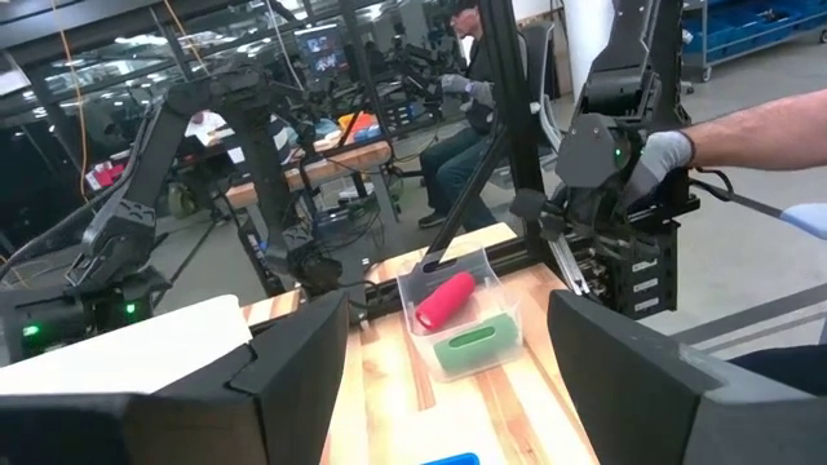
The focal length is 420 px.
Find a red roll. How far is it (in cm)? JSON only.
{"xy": [446, 299], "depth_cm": 61.8}
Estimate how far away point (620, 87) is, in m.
0.393
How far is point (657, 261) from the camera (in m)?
0.727
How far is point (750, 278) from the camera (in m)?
1.714
